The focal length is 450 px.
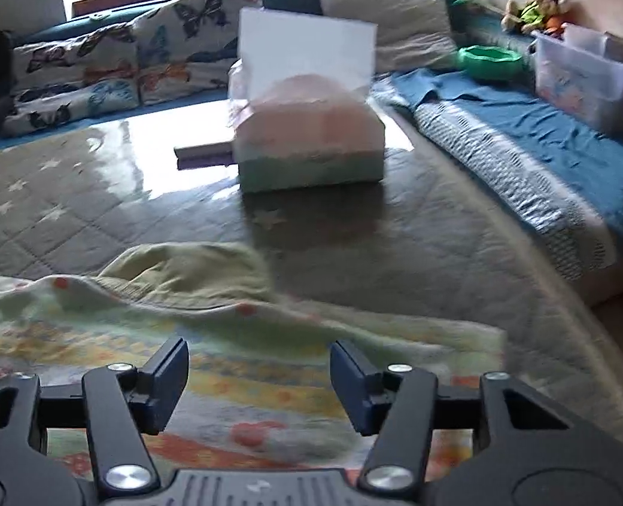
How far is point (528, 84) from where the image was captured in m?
1.503

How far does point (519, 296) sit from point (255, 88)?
25.2 cm

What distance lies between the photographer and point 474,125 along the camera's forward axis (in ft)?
4.021

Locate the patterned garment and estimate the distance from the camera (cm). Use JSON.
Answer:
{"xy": [199, 365], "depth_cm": 19.6}

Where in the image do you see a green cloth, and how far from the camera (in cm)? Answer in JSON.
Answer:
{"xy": [193, 272], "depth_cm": 24.5}

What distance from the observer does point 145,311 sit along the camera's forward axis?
219 mm

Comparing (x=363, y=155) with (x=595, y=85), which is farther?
(x=595, y=85)

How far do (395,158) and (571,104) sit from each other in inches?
50.27

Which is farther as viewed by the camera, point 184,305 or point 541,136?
point 541,136

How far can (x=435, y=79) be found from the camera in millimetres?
1551

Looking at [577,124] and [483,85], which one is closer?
[577,124]

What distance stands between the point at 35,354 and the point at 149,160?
0.883 feet

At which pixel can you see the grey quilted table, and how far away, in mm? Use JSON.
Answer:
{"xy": [379, 233], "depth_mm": 305}

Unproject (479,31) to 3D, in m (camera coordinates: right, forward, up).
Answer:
(0.820, 1.814, 1.026)

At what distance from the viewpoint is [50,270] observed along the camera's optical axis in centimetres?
28.2

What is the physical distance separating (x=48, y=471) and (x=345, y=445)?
137 millimetres

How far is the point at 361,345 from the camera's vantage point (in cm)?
20.1

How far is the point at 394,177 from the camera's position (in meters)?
0.367

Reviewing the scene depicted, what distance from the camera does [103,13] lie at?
1638 millimetres

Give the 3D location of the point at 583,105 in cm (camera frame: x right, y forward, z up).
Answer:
(92.0, 122.4, 47.5)
